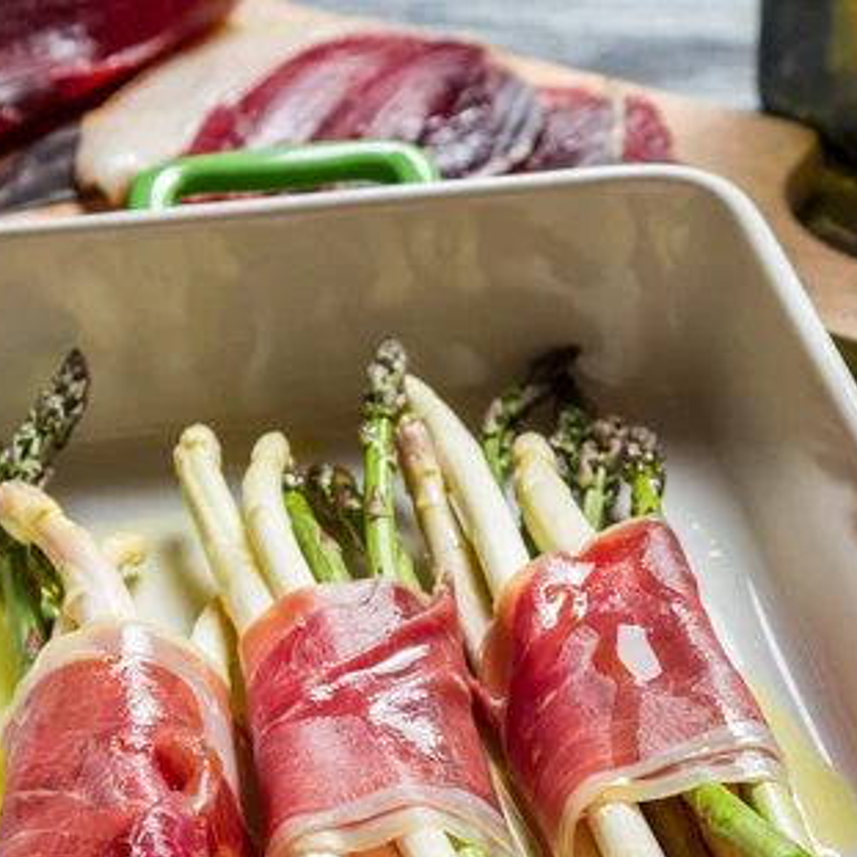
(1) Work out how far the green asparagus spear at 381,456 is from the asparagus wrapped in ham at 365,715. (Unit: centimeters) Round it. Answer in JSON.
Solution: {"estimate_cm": 11}
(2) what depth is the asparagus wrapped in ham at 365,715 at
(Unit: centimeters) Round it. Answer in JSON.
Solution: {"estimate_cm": 69}
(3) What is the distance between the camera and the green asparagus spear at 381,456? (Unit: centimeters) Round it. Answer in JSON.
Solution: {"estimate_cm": 78}
